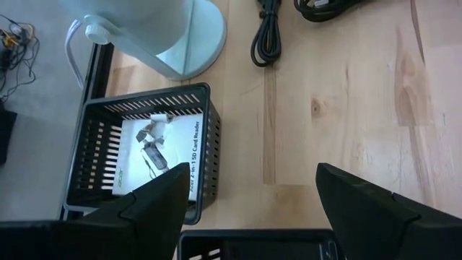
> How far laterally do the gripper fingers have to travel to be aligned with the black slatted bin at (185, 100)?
5.5 cm left, more or less.
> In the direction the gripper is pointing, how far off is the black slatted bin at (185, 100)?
11.7 cm or so.
